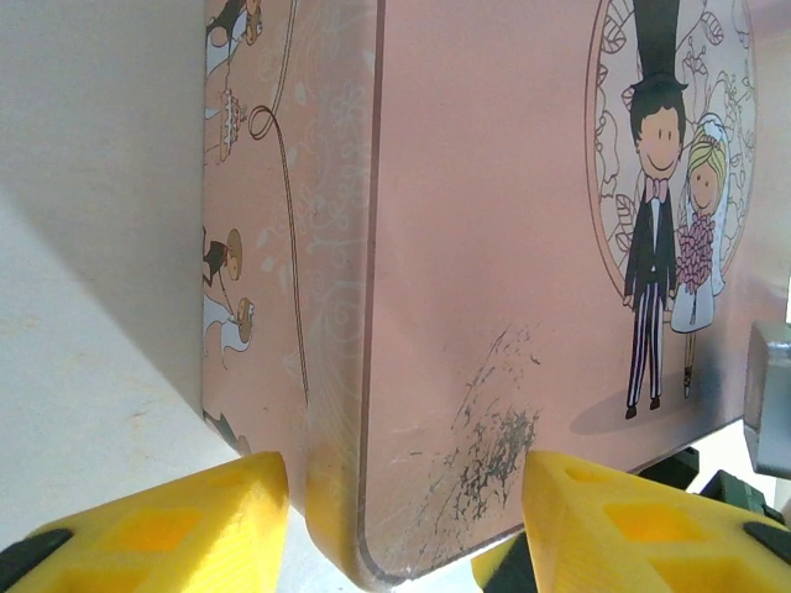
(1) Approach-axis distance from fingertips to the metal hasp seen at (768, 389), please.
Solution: Roughly 5.6 centimeters.
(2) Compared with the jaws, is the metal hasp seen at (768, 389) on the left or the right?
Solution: I'm going with right.
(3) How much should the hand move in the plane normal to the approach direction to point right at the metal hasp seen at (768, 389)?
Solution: Move the gripper 11.5 centimeters to the right and 2.2 centimeters down.
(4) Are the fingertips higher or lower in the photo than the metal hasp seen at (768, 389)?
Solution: In the photo, the fingertips appear lower than the metal hasp seen at (768, 389).
